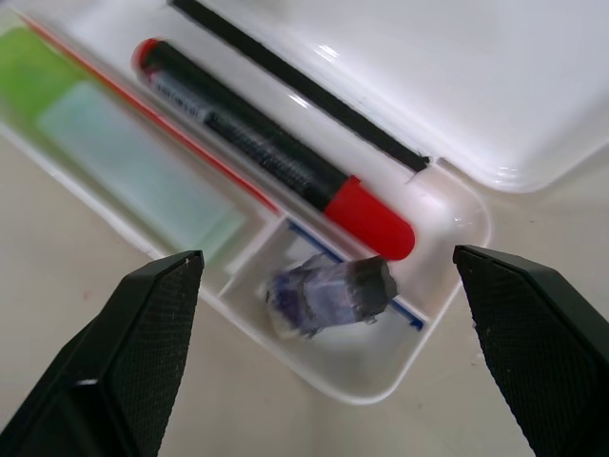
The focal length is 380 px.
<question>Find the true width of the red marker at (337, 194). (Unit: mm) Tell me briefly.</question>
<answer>The breadth of the red marker at (337, 194) is about 17 mm.</answer>
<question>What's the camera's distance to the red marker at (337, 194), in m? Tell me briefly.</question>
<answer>From the viewpoint of this photo, the red marker at (337, 194) is 0.145 m away.</answer>
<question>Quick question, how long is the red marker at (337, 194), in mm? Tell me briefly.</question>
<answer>The length of the red marker at (337, 194) is about 138 mm.</answer>
